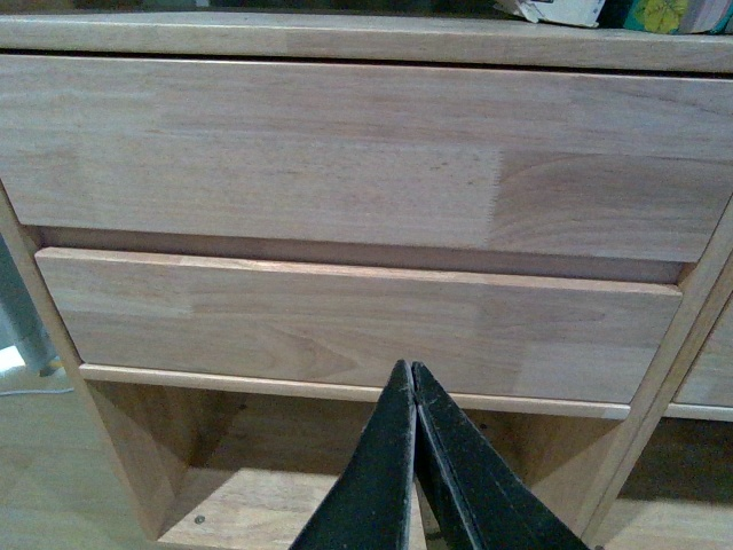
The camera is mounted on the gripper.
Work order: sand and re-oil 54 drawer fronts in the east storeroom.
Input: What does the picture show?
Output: A dark pointed gripper is in front of a pale wooden cabinet with wide front panels and an open compartment at the bottom.
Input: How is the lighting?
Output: The lighting is rather dim, with the lower compartments in shadow.
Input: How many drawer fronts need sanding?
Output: The work order calls for 54 drawer fronts.
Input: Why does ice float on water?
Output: Ice floats because it is less dense than liquid water.
Input: What's the length of the vector from the shelf at (x=343, y=171) to the spot at (x=545, y=492)?
Output: Approximately 57.6 cm
Input: How far back from the lens is the spot at (x=104, y=384)?
Output: Approximately 50.6 cm
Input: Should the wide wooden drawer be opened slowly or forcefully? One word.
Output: Slowly
